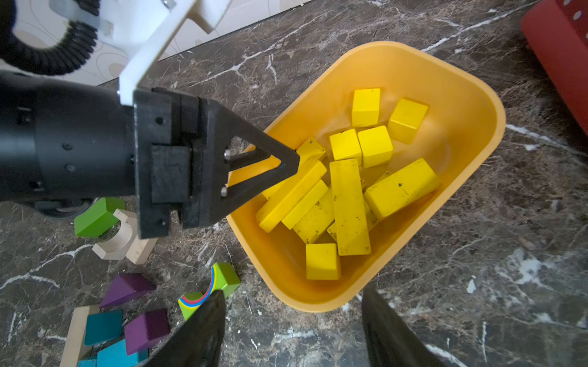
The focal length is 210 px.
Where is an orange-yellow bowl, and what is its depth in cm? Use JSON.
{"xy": [460, 134], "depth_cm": 21.0}
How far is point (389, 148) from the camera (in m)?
0.21
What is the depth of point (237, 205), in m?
0.13
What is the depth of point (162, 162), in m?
0.09
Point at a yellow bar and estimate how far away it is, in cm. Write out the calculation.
Pixel: (346, 181)
Opposite edges: (344, 160), (354, 254)
Apparent size = √((354 - 344)² + (254 - 160)²) = 95 px
Actual size ≈ 9.0 cm
Distance = focal length · actual size / apparent size = 210 · 9.0 / 95 = 19.9 cm
